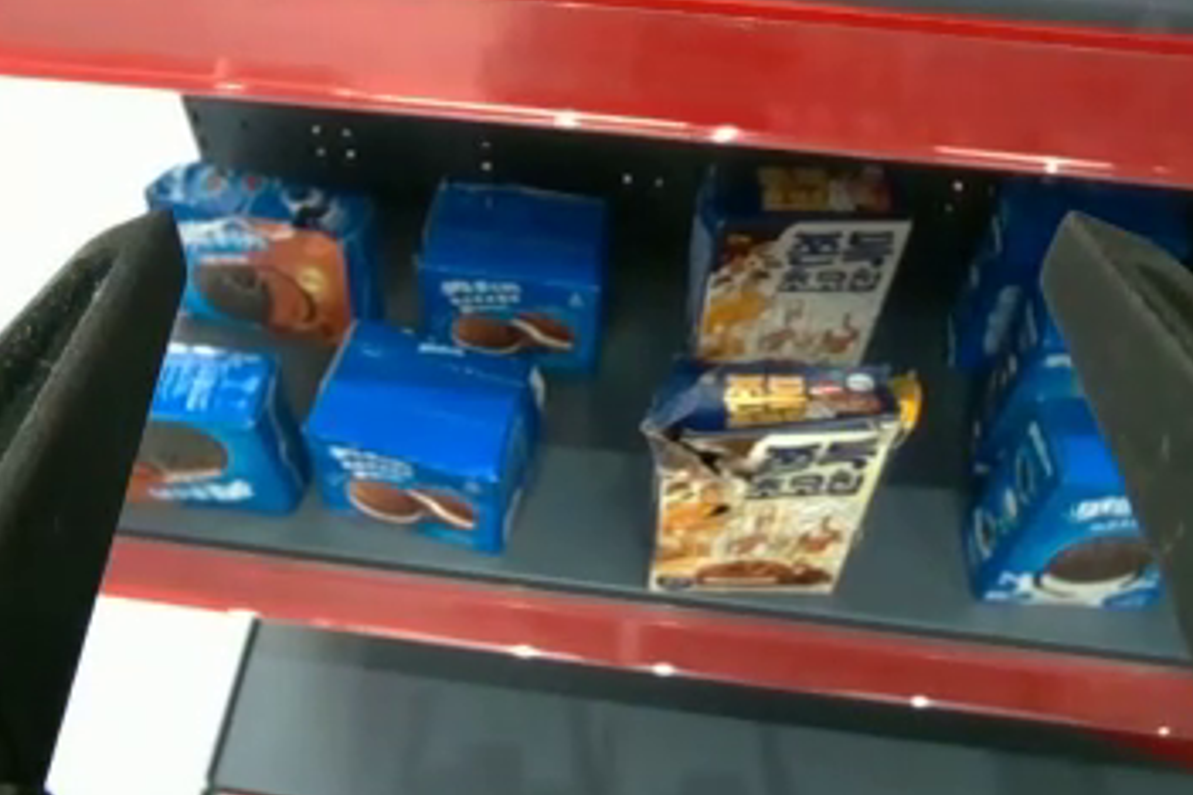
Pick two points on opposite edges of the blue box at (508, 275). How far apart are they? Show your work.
True span ≈ 11.0 cm
Endpoints: (419, 265), (604, 286)
Apparent span = √((604 - 419)² + (286 - 265)²) = 186 px
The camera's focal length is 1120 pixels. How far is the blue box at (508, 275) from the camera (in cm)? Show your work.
Depth = focal length · true span / apparent span = 1120 · 11.0 / 186 = 66.2 cm
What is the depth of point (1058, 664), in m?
0.604
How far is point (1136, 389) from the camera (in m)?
0.108
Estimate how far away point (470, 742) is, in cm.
97.9
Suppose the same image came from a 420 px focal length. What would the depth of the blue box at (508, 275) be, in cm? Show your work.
Depth = focal length · true span / apparent span = 420 · 11.0 / 186 = 24.8 cm
